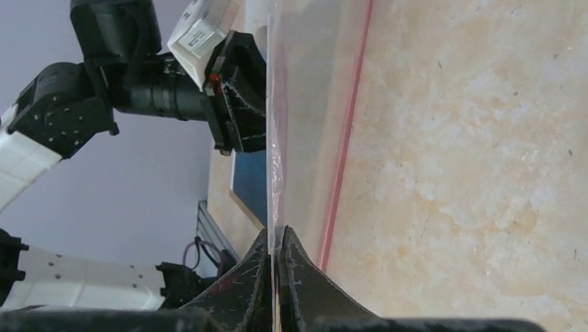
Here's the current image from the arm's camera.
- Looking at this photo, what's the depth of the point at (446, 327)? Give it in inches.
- 1.3 in or so.
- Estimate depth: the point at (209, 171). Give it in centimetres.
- About 92.2 cm.
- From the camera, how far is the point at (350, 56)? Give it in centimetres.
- About 39.1 cm from the camera.
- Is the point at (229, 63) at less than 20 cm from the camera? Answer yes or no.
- No
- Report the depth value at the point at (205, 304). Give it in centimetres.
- 7.7 cm from the camera.
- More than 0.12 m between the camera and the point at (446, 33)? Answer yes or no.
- Yes
